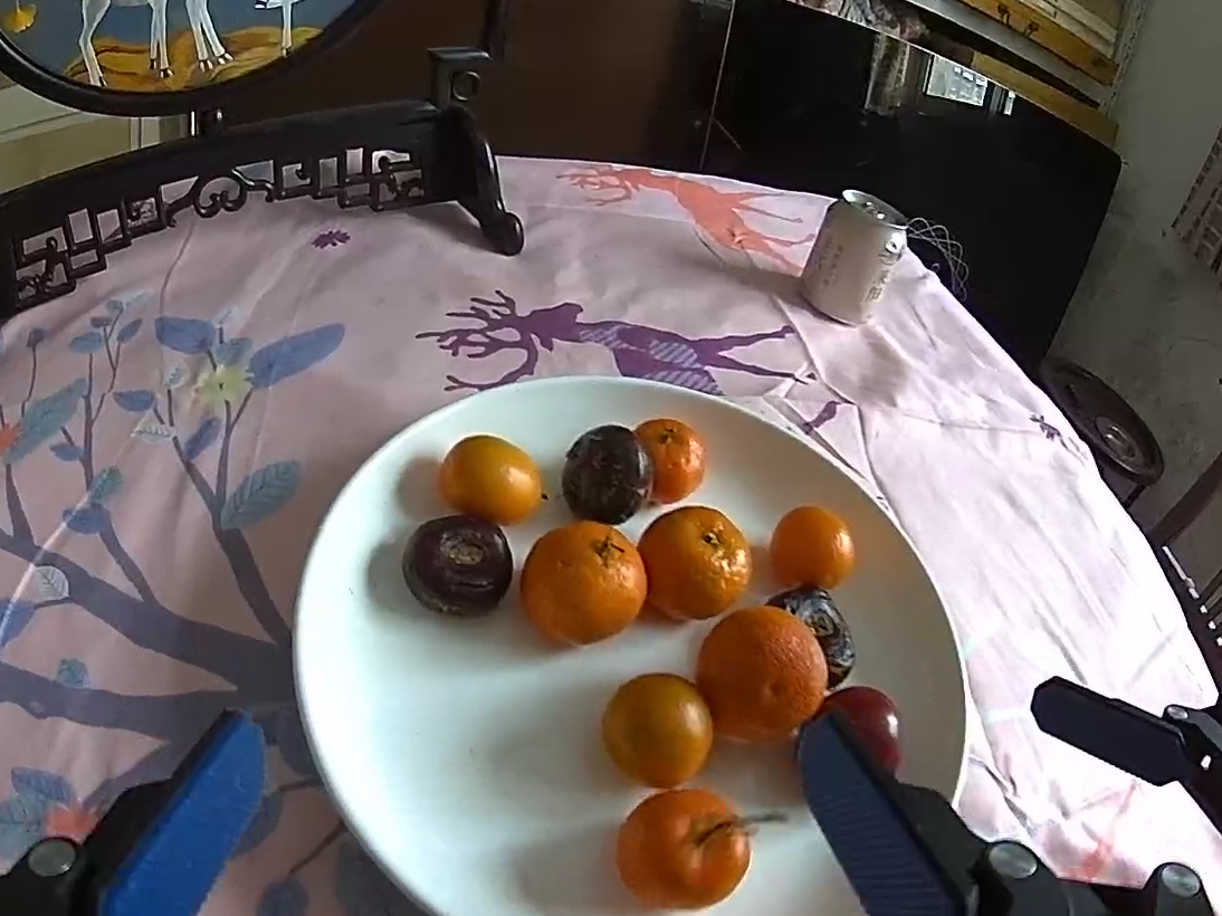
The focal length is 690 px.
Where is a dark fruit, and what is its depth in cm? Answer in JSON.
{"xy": [458, 562], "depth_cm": 24.8}
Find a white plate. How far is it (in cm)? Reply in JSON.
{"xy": [458, 748], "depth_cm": 22.3}
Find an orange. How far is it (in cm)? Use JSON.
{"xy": [762, 668], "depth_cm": 20.9}
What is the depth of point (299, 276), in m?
0.405
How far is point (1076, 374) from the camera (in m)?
1.135
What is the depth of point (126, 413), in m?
0.311
